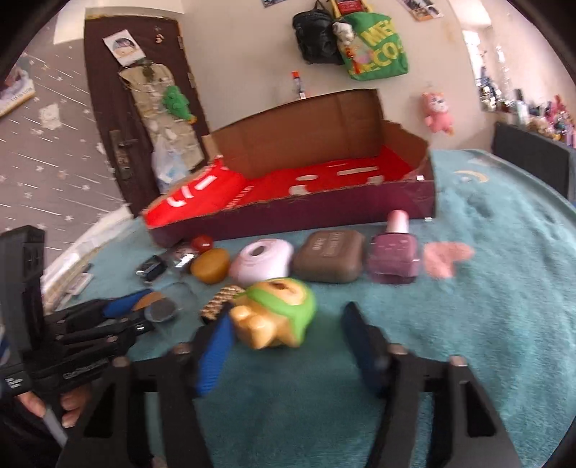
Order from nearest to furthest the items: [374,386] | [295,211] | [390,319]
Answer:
[374,386] < [390,319] < [295,211]

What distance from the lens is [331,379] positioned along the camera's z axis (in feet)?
0.304

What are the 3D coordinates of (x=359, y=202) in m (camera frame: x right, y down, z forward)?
(0.061, -0.041, 0.182)

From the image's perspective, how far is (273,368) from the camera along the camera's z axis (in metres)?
0.107

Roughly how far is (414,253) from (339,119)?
1.104ft

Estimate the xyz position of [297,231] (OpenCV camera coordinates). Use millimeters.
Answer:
(9, -19, 223)

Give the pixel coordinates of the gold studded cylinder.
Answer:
[220, 306]

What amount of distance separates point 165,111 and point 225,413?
1340 millimetres

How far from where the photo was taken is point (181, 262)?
20.3cm

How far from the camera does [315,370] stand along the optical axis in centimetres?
9.9

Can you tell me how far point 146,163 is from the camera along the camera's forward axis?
88.5cm

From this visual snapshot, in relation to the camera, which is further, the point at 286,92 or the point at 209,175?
the point at 286,92

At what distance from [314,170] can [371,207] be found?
23.5cm

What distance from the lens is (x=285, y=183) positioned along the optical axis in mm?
358

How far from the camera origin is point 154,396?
3.87 inches

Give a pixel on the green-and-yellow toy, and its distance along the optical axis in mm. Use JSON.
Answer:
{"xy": [275, 313], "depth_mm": 104}

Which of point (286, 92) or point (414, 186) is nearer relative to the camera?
point (414, 186)

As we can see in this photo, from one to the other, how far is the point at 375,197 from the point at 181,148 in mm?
1227

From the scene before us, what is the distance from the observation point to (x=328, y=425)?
0.239ft
